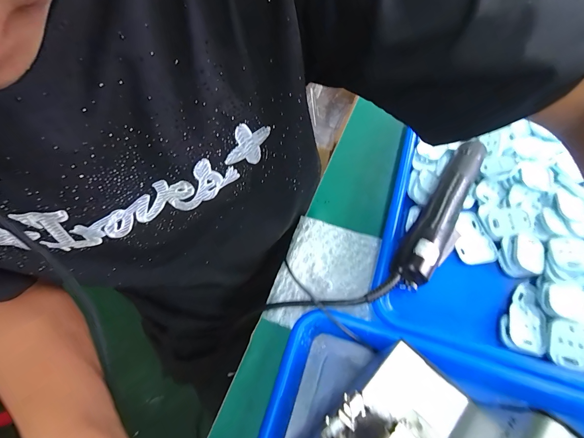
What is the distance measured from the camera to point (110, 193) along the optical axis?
195 mm

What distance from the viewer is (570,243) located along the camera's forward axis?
293mm

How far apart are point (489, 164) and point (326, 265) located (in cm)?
23.1

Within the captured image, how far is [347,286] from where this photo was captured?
0.304 m

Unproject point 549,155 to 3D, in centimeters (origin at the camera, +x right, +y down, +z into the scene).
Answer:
(30.5, -7.6, 34.7)

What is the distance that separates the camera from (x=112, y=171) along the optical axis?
182mm

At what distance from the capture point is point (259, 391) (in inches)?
10.90

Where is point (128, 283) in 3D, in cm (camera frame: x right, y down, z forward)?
(-17.9, 7.1, 31.9)

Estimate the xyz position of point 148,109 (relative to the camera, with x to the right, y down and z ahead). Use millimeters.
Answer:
(-80, -61, 163)

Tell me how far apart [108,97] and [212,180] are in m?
0.083

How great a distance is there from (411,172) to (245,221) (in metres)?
0.208

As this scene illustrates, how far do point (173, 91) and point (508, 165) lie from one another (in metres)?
0.365

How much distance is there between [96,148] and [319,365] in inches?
9.85

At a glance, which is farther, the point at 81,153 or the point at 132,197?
the point at 132,197

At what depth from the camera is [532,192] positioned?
324 millimetres

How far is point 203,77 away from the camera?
164 mm

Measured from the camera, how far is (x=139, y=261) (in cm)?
29.2

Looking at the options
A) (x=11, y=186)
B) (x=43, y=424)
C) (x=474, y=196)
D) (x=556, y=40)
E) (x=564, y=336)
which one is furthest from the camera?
(x=474, y=196)

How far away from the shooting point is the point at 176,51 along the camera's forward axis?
15.1 centimetres

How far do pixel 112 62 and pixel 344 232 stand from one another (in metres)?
0.262

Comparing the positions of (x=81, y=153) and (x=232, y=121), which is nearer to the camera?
(x=81, y=153)

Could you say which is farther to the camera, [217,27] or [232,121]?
[232,121]

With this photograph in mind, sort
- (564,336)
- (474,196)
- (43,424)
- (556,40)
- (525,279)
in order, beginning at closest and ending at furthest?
(556,40)
(43,424)
(564,336)
(525,279)
(474,196)
